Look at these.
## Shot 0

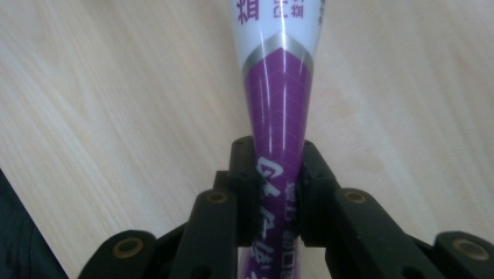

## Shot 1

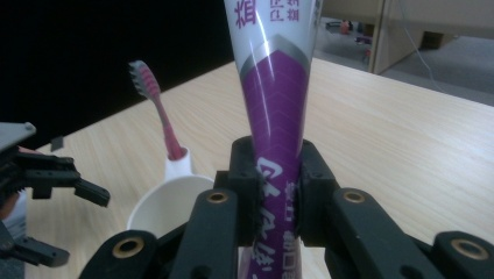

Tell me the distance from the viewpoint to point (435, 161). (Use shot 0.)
13.7 centimetres
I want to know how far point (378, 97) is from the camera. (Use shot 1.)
42.4 centimetres
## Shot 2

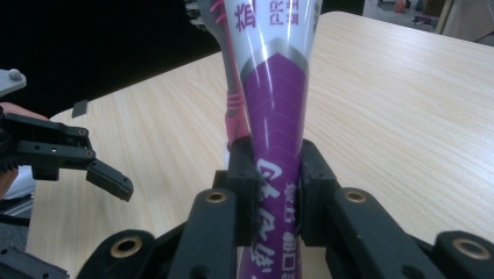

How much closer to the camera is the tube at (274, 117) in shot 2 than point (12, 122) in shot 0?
7.1 centimetres
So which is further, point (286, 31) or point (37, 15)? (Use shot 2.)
point (37, 15)
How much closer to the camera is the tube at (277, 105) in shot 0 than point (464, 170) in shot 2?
14.0 centimetres
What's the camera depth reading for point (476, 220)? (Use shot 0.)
13.9 centimetres
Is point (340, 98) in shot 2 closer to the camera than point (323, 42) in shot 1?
yes
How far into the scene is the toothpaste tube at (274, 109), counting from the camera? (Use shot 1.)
7.6 centimetres
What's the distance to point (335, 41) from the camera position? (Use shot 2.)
43.3 centimetres
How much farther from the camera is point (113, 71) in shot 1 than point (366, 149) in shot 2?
37.6 centimetres
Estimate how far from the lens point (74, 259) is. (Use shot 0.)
15.2 centimetres
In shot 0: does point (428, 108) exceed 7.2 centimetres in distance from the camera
yes
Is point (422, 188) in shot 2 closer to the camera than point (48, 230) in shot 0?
no
